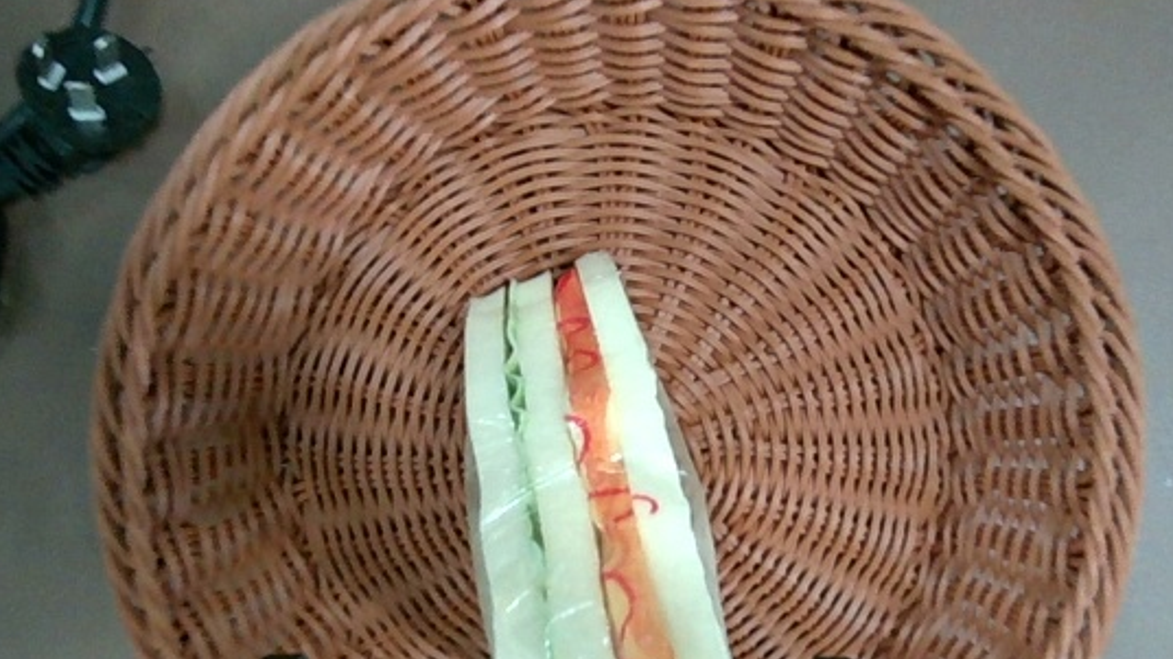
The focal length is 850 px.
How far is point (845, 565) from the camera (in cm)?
27.8
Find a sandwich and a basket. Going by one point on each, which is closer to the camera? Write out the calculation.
Sandwich: pixel (591, 592), depth ≈ 18.7 cm
Basket: pixel (909, 305), depth ≈ 27.4 cm
Comparison: 18.7 < 27.4
Answer: sandwich
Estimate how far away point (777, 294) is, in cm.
26.8
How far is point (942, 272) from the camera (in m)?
0.262
